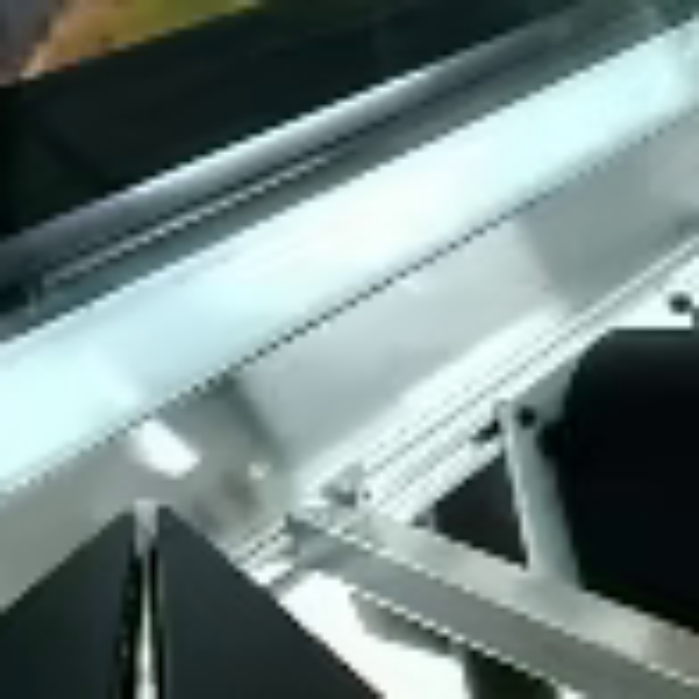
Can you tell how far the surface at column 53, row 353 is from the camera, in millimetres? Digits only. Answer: 481
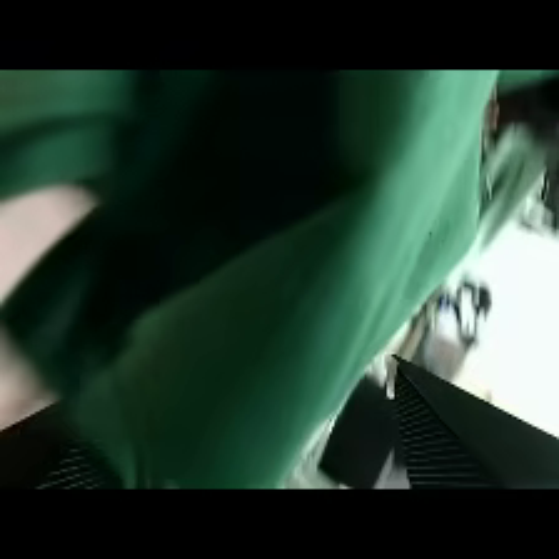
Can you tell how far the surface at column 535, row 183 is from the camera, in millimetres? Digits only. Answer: 761
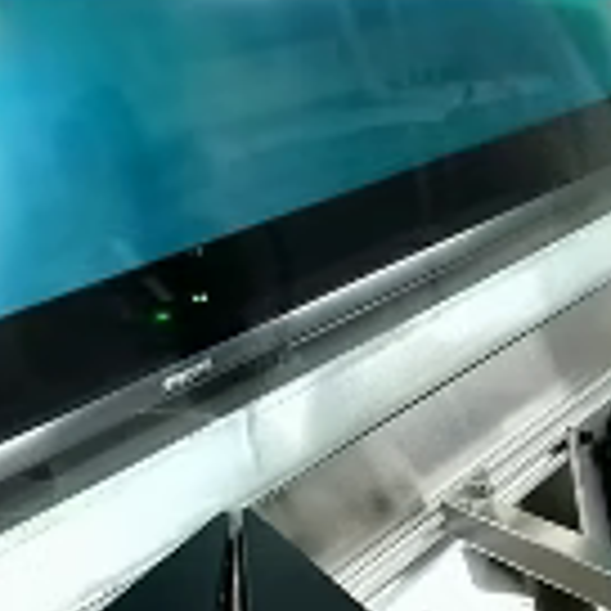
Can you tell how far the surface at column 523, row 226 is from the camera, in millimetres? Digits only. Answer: 625
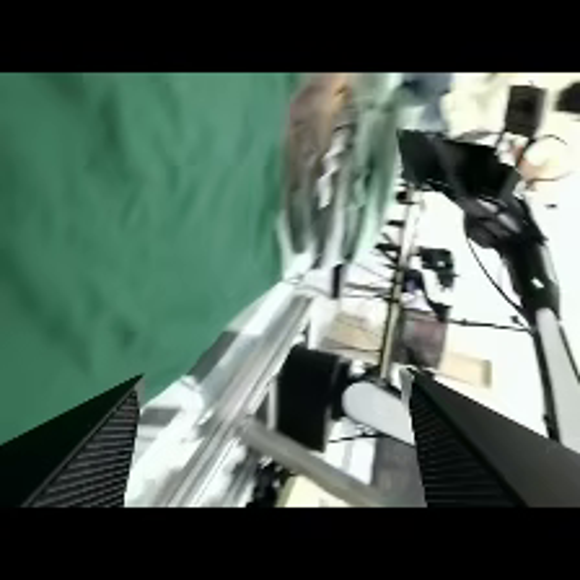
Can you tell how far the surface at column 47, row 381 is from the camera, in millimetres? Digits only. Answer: 347
